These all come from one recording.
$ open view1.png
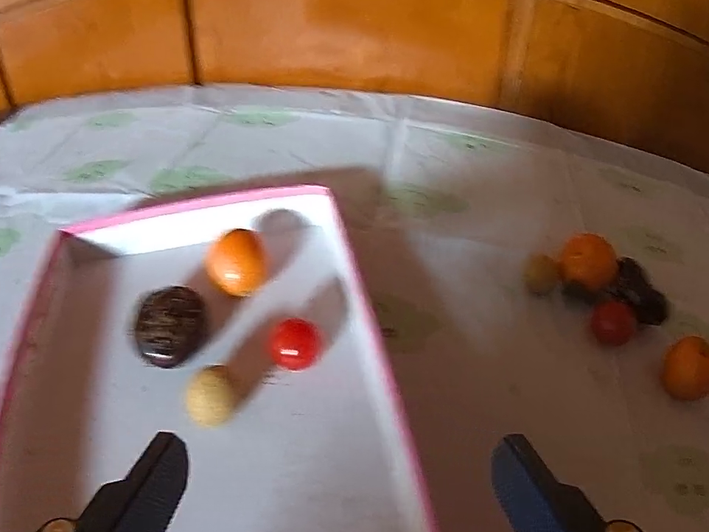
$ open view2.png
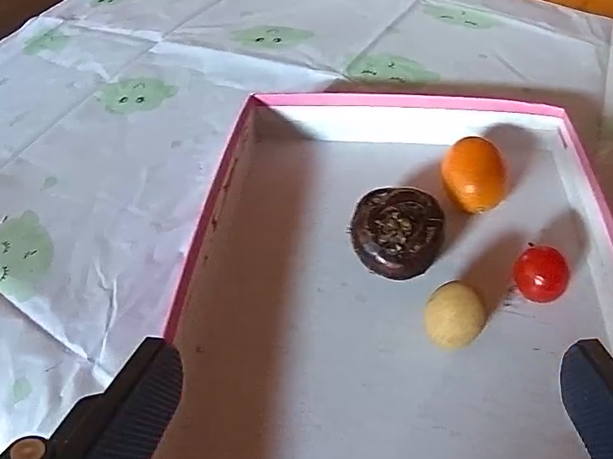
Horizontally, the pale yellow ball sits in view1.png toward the left.
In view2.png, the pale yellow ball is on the right.
